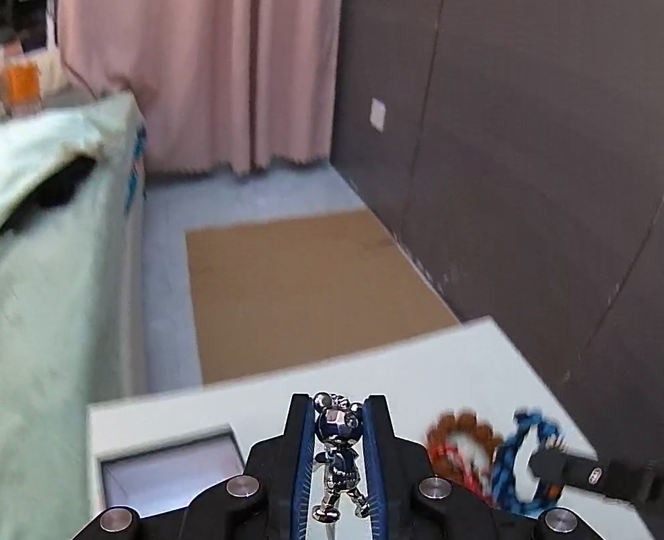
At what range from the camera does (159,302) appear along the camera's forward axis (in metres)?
1.079

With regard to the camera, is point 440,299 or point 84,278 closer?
point 84,278

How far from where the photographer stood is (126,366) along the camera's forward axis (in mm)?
581

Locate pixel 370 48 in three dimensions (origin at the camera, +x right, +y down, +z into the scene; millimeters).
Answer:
(133, -792, 1323)

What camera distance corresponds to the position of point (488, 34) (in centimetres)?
79.6

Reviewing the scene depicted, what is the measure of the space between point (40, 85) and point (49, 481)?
147.6 centimetres

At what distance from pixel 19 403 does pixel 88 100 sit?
1.253 m

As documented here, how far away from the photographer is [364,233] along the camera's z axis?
55.46 inches

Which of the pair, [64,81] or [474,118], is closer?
[474,118]

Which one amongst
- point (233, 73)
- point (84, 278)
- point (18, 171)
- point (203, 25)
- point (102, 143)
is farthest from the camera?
point (233, 73)

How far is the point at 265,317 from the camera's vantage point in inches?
41.97

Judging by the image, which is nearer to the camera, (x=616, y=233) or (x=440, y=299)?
(x=616, y=233)

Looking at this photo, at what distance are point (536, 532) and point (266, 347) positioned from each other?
3.142 ft

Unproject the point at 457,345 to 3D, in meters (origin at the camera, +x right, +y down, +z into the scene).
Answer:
(0.134, 0.079, 0.423)

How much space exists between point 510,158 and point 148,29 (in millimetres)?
1252

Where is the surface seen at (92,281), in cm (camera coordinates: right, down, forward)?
(-32.3, 1.1, 49.4)

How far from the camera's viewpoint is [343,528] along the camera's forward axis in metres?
0.267

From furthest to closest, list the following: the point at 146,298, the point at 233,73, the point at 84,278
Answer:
the point at 233,73 > the point at 146,298 > the point at 84,278

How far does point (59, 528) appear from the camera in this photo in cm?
23.0

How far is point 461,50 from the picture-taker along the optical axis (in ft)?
2.943

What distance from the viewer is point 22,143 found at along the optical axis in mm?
599

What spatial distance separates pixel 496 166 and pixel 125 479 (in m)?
0.910

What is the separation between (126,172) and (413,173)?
810 millimetres
